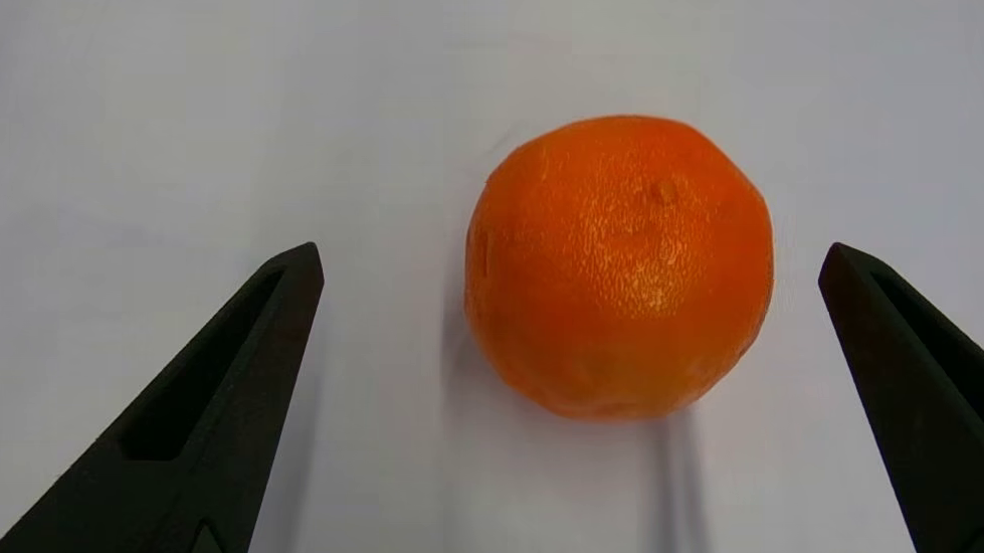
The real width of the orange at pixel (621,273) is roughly 7 centimetres.
